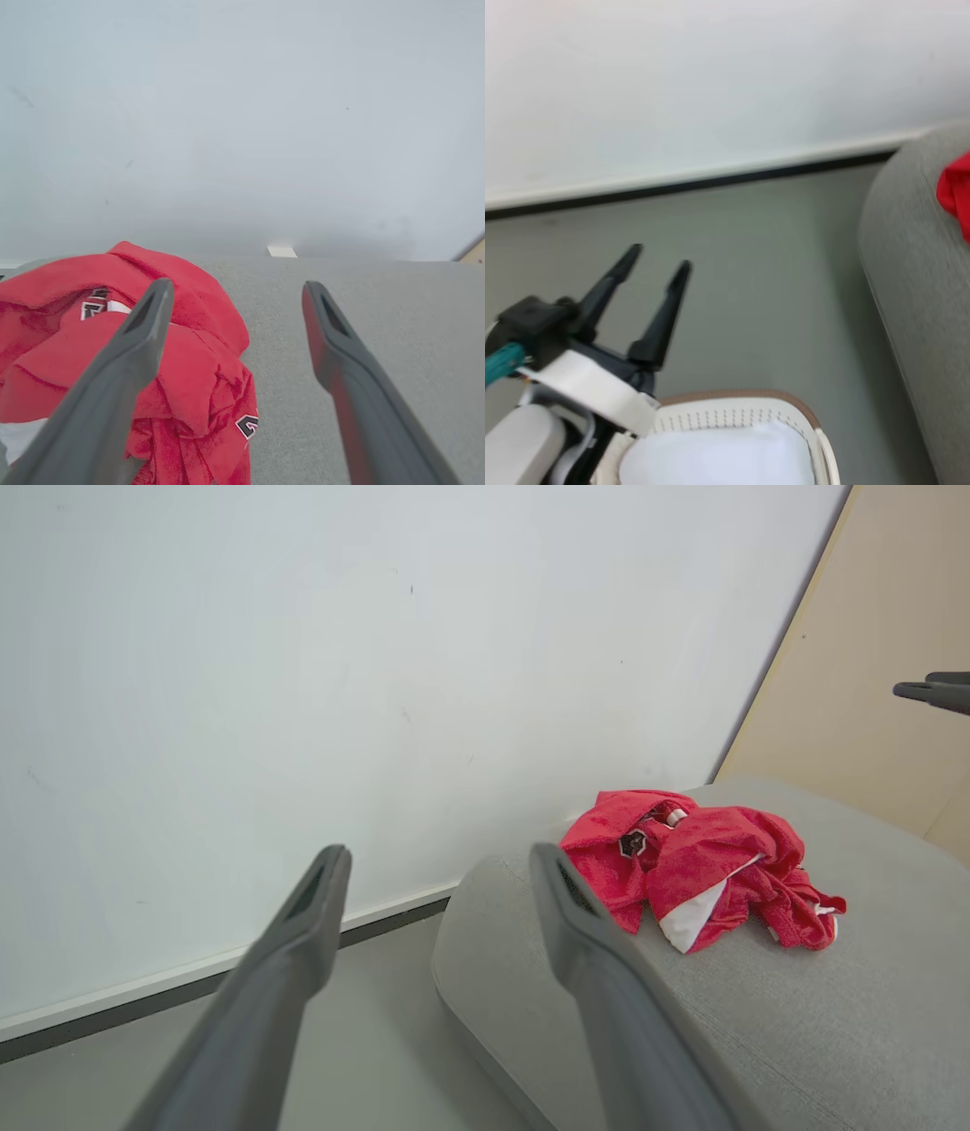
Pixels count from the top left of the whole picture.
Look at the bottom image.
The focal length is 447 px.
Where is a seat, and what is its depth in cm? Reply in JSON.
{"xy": [850, 1013], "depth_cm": 38.3}
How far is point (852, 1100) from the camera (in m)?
0.328
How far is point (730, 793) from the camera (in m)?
0.846
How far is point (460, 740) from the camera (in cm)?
75.8
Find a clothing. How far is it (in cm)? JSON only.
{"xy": [696, 875], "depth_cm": 41.2}
